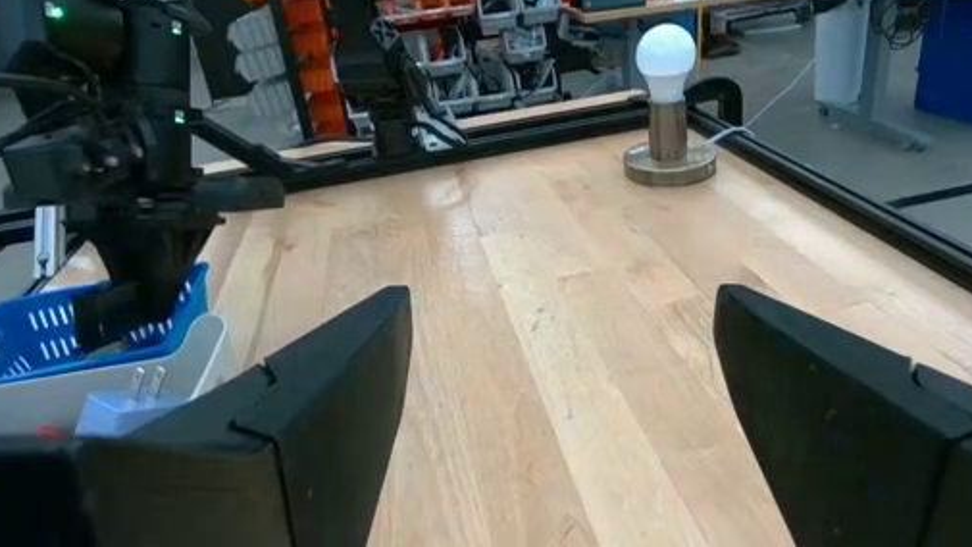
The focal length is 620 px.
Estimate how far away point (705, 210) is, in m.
0.580
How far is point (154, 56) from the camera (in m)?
0.396
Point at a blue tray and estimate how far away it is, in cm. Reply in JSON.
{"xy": [18, 345], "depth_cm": 46.9}
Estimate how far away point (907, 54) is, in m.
3.533
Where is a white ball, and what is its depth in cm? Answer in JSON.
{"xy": [666, 45], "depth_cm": 60.9}
